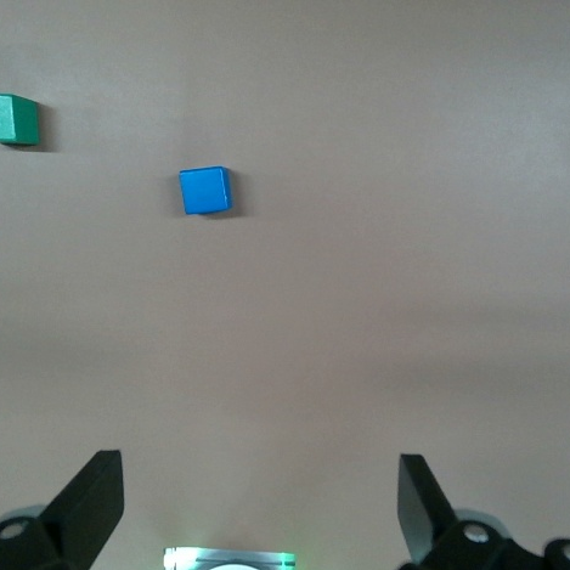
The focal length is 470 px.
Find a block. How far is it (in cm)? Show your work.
Pixel: (4, 118)
Opposite edges: (3, 94), (3, 142)
Apparent size = 142 - 94 = 48 px
True size ≈ 5.1 cm
Distance = focal length × true size / apparent size = 470 × 5.1 / 48 = 49.9 cm
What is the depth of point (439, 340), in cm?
62.7
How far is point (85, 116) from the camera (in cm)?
55.5
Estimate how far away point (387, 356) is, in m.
0.631
